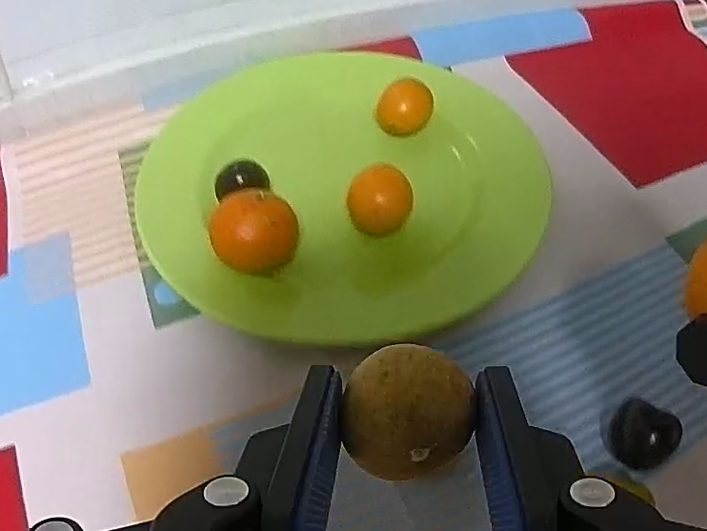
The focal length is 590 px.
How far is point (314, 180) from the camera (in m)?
0.311
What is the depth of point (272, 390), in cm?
23.4
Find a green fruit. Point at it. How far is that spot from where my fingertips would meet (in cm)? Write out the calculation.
Where the fingertips would meet: at (406, 386), depth ≈ 13.1 cm
Green fruit: at (406, 419), depth ≈ 10.3 cm
Forward = object depth - fingertip depth = 10.3 - 13.1 = -2.8 cm
Right of the fingertips ≈ 0.0 cm
Down from the fingertips ≈ -0.1 cm
Straight-line distance = √(forward² + right² + down²) = √((-2.8)² + 0.0² + (-0.1)²) = 2.8 cm
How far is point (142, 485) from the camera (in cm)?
19.9
